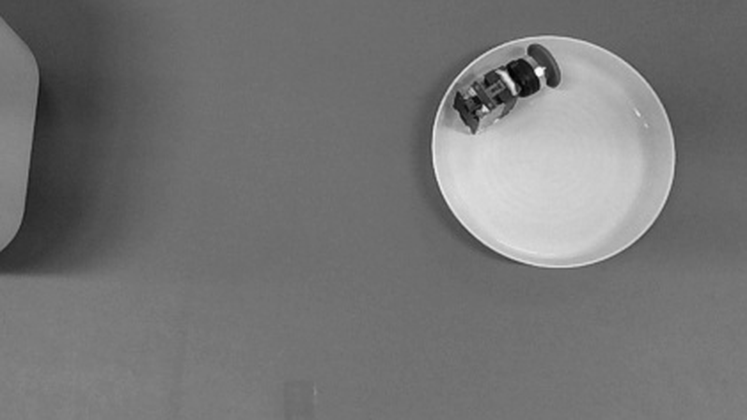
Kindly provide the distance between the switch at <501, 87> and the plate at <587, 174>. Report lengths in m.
0.100
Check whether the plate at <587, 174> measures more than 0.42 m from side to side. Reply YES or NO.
NO
